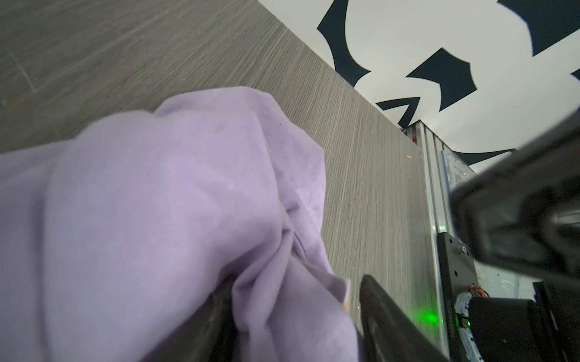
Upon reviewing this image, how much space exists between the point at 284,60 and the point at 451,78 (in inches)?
11.10

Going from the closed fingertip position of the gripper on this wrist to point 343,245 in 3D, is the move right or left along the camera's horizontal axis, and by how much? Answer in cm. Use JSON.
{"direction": "right", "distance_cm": 4.6}

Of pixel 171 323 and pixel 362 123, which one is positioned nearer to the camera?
pixel 171 323

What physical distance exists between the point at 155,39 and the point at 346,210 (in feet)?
0.74

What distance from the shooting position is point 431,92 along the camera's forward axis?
0.36 meters

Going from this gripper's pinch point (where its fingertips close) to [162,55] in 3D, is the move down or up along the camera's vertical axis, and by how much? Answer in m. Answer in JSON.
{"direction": "up", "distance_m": 0.142}

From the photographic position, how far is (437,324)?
21.9 centimetres

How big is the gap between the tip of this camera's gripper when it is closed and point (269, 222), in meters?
0.03

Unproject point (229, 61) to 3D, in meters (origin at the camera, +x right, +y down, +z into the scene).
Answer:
(-0.067, -0.106, 0.203)

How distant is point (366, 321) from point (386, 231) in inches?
6.60

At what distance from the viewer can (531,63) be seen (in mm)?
289

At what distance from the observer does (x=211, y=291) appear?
76 mm

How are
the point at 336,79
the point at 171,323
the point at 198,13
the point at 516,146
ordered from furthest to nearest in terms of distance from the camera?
the point at 516,146 → the point at 336,79 → the point at 198,13 → the point at 171,323

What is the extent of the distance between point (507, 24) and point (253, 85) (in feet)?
1.12

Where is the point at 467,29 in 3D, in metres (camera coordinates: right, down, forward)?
(0.237, -0.188, 0.279)

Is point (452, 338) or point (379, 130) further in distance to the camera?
point (379, 130)

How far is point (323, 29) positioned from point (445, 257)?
1.177ft

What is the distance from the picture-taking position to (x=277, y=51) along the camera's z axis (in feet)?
0.83

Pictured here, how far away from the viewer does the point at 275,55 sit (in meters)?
0.25

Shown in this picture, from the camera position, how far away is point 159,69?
0.523 feet

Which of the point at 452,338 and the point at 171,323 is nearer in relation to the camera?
the point at 171,323

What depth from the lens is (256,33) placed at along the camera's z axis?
24.3 centimetres

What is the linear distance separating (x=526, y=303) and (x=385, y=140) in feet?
0.72

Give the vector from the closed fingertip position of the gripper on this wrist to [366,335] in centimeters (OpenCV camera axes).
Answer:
(2.9, 1.0, -1.3)

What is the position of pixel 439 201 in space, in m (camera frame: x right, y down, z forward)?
(0.229, 0.042, 0.323)

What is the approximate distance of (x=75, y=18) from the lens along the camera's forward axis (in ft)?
0.46

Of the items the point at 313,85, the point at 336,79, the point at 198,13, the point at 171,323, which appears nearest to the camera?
the point at 171,323
